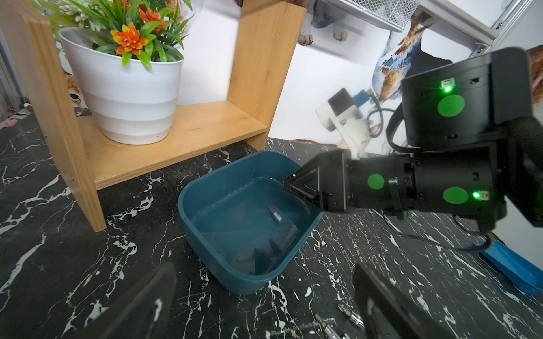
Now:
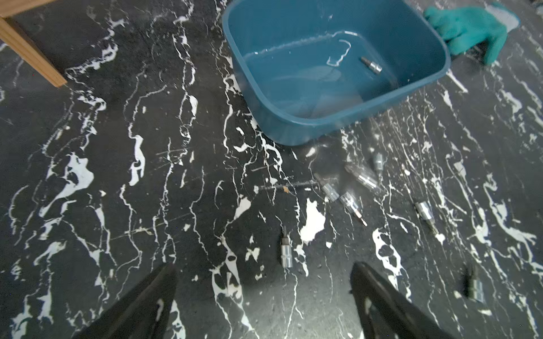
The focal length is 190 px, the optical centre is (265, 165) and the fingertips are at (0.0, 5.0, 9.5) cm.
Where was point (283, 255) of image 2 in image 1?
out of view
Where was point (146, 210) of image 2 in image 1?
out of view
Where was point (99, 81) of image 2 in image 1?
[134, 227]
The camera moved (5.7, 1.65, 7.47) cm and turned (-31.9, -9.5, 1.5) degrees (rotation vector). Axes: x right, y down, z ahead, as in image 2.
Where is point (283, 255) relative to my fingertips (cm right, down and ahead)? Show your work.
In image 1: out of view, so can't triangulate
Depth ≈ 17.5 cm
Right of the camera ≈ 1.7 cm
Down from the camera ≈ 7.8 cm
From the fingertips = (right, down, depth) − fingertips = (1.7, 7.8, 17.5) − (0.0, 5.0, 9.5) = (1.7, 2.8, 8.0) cm
Is that point where the fingertips would close? no
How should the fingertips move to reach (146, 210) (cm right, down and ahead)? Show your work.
In image 1: out of view, so can't triangulate
Depth ≈ 17.9 cm
Right of the camera ≈ -11.2 cm
Down from the camera ≈ 4.0 cm
From the fingertips = (right, down, depth) − fingertips = (-11.2, 4.0, 17.9) − (0.0, 5.0, 9.5) = (-11.2, -1.0, 8.4) cm
Is that point where the fingertips would close? no
